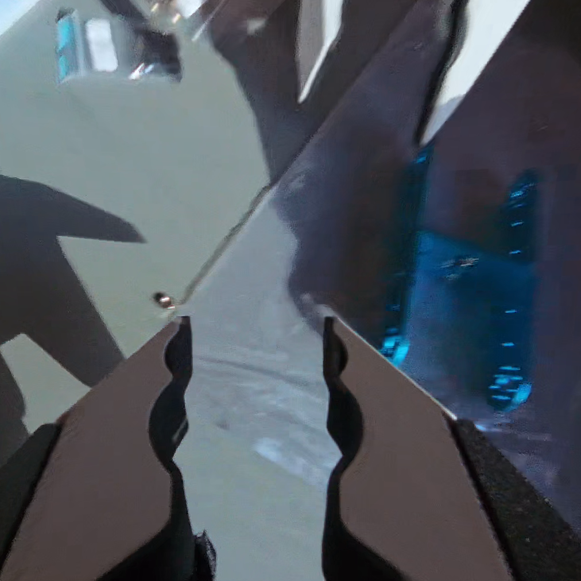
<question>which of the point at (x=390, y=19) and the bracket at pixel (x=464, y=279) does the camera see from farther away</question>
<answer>The point at (x=390, y=19).</answer>
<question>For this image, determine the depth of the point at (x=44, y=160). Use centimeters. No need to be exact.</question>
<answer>21 cm.</answer>
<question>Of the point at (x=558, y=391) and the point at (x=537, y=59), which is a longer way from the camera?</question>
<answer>The point at (x=537, y=59).</answer>
